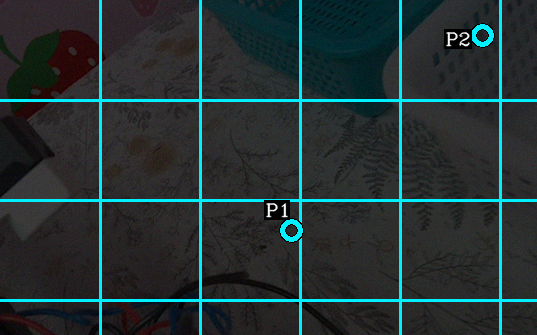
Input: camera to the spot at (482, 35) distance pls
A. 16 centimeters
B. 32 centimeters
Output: B.
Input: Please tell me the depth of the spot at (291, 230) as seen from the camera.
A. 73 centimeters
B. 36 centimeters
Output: B.
